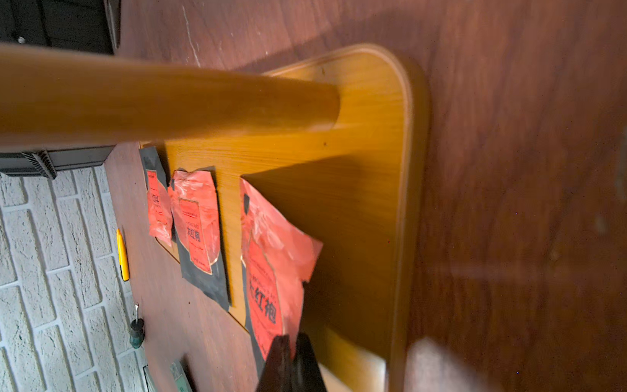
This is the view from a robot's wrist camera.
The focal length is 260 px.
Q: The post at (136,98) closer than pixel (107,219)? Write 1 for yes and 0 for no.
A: 1
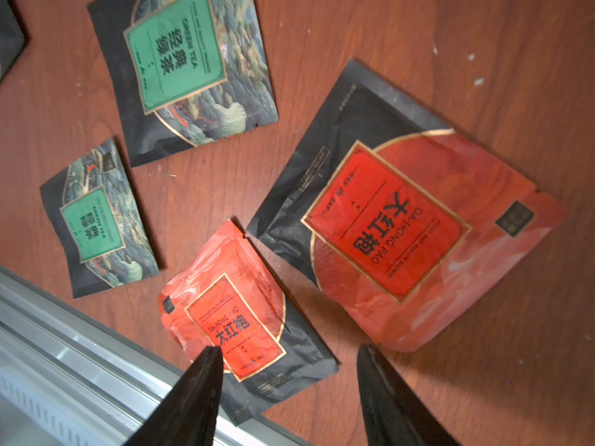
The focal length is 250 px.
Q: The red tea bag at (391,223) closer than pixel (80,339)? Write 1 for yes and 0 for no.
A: 1
